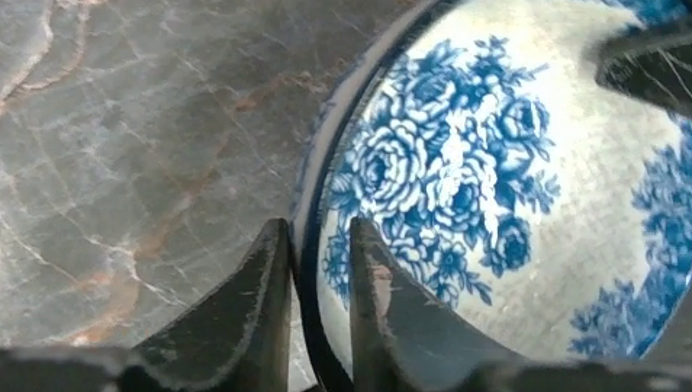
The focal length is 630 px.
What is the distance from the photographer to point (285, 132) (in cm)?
18.8

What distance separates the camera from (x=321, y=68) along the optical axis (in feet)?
0.619

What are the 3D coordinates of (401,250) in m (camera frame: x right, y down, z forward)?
(0.015, 0.014, 0.169)

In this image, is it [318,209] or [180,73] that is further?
[180,73]

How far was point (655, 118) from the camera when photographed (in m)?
0.170

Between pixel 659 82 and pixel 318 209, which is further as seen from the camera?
pixel 659 82

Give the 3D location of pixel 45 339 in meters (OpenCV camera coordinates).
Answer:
(-0.083, 0.039, 0.173)

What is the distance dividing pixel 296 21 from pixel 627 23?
9.0cm

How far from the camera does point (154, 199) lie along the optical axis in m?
0.177

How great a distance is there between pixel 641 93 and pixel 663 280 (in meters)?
0.054

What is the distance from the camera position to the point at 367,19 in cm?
19.1

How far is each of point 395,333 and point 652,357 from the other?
0.209 m

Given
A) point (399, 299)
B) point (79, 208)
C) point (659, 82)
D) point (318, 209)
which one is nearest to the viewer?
point (399, 299)

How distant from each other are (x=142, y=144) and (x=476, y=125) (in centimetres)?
9.2

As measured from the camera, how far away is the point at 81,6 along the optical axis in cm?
16.3

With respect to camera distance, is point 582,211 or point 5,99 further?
point 582,211

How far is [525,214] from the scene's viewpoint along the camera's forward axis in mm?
180

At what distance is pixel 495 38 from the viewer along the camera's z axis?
15.4cm

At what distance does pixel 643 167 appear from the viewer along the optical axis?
0.175m

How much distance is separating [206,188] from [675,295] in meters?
0.133

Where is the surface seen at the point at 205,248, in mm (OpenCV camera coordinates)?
(-41, 15, 184)

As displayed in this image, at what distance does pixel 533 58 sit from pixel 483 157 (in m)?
0.029

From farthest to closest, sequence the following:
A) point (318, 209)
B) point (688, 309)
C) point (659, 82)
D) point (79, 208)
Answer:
point (688, 309), point (79, 208), point (659, 82), point (318, 209)
